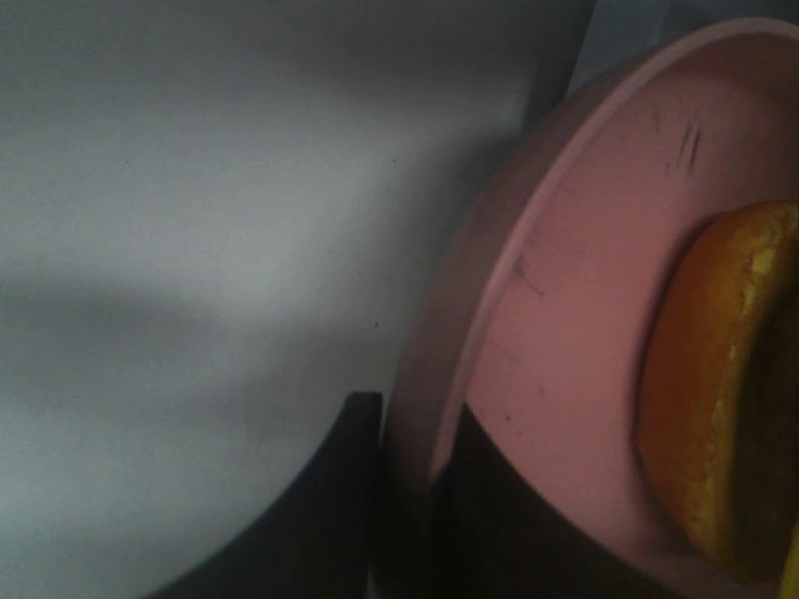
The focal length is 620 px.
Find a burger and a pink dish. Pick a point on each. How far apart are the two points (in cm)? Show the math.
Burger: pixel (718, 388), depth ≈ 13.6 cm
Pink dish: pixel (549, 313), depth ≈ 13.5 cm
Gap in the image plane ≈ 4.0 cm
Depth gap = 13.6 - 13.5 = 0.1 cm
Total distance = √(gap in the image plane² + depth gap²) = √(4.0² + 0.1²) = 4.0 cm
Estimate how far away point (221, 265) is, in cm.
17.2
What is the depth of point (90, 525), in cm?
16.5
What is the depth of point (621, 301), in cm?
14.9
